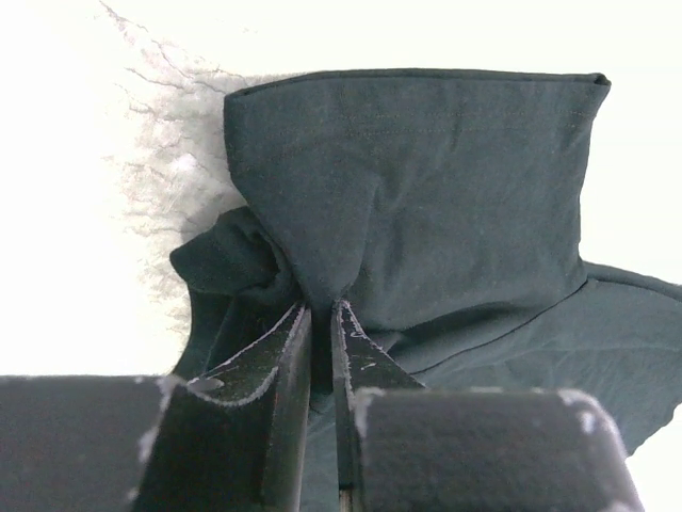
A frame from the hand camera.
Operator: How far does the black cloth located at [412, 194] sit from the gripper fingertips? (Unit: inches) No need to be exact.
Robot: 3 inches, roughly.
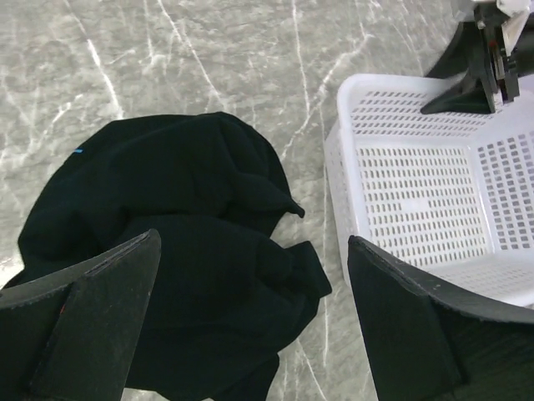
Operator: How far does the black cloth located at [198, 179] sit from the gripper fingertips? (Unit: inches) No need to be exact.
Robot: 6 inches, roughly.
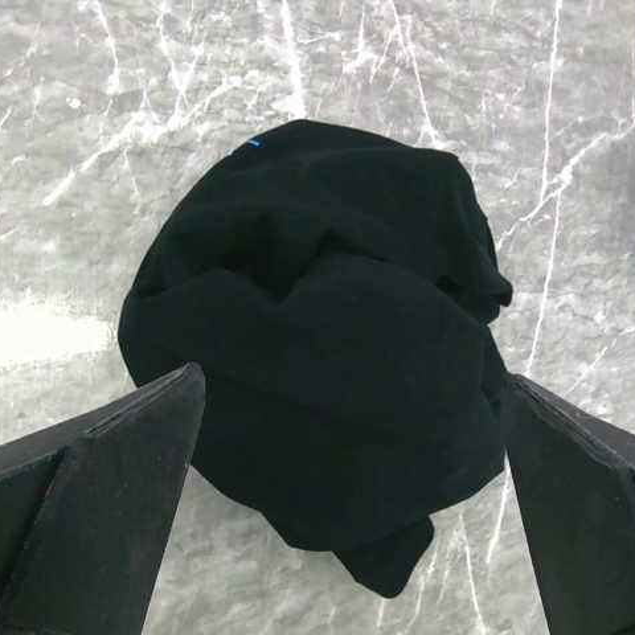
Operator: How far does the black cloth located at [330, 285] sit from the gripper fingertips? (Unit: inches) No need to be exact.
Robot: 4 inches, roughly.
